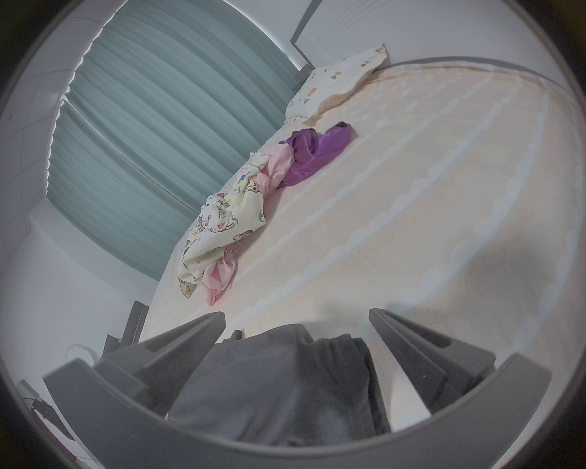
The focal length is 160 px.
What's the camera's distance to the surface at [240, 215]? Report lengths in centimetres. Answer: 26.0 centimetres
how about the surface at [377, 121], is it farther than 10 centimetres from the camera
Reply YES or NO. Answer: YES
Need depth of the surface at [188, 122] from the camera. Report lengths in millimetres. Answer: 1056 millimetres
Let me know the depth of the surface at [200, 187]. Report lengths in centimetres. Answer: 144.9 centimetres
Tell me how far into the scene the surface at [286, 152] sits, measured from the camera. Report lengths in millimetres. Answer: 301 millimetres
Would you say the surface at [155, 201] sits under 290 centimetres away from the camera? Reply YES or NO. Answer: YES
